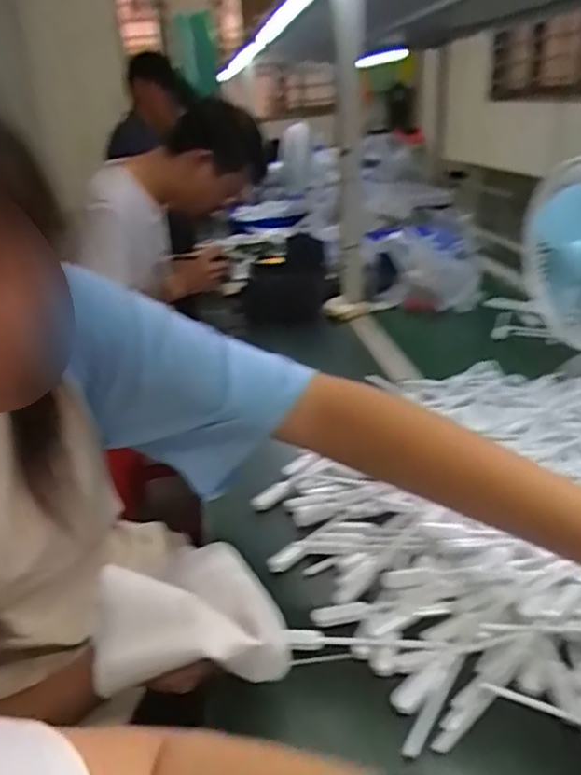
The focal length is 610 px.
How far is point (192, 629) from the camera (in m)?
0.425
